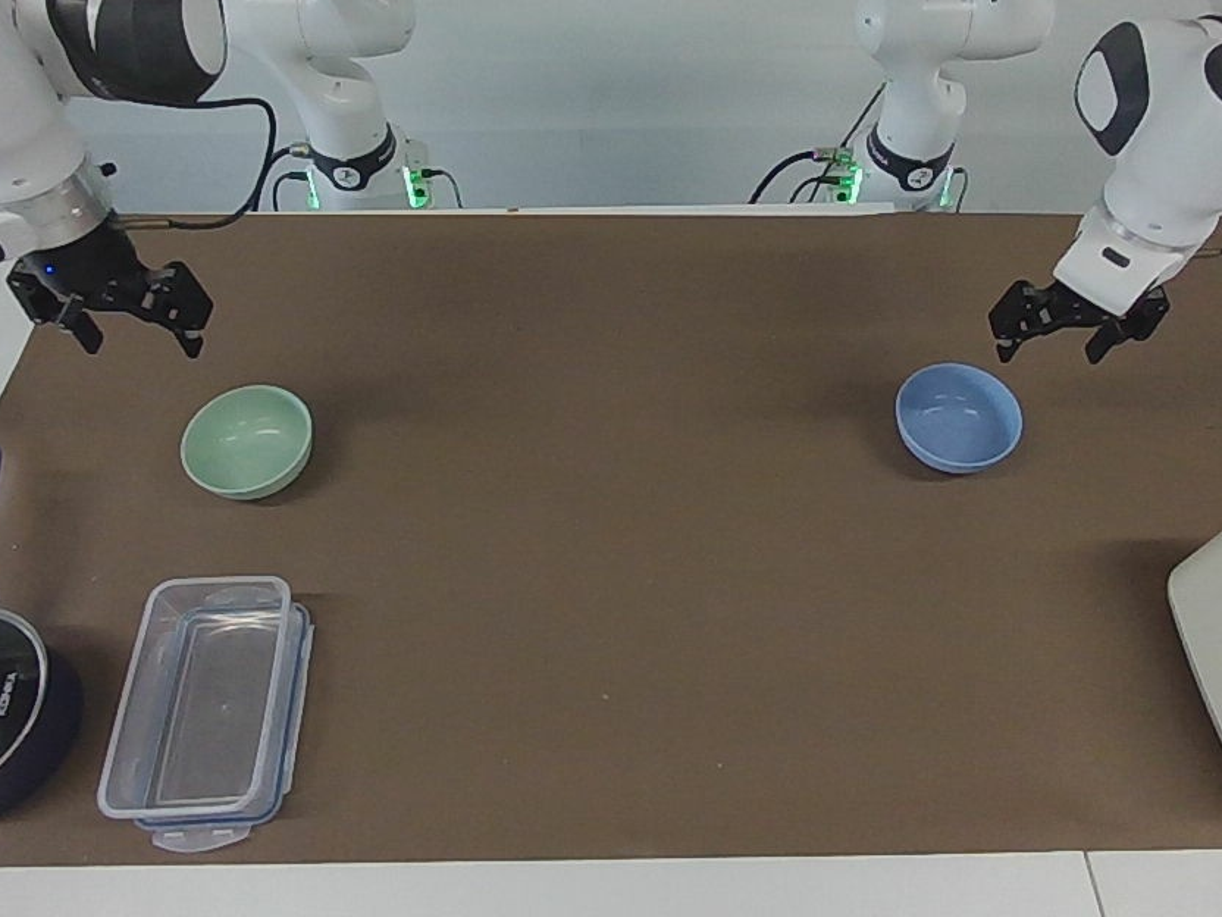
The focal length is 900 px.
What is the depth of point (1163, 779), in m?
0.831
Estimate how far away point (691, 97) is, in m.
1.848
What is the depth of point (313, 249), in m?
1.203
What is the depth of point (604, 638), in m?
0.900
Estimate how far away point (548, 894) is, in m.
0.769
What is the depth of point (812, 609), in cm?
92.2
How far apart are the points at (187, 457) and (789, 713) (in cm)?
67.7
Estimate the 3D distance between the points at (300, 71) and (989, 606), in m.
1.040
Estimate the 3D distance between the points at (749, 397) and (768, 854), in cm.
49.1
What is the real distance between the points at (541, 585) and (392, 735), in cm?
19.8
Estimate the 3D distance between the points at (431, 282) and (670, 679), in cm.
59.3
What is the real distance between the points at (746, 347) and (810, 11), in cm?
89.5
